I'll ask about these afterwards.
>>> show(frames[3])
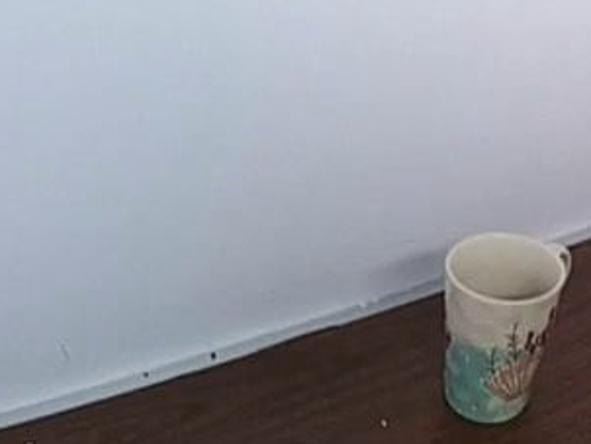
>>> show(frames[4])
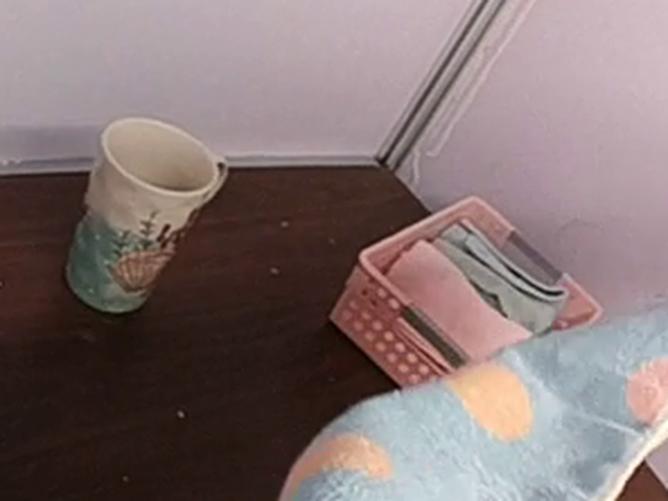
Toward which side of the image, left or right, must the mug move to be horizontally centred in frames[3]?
Left.
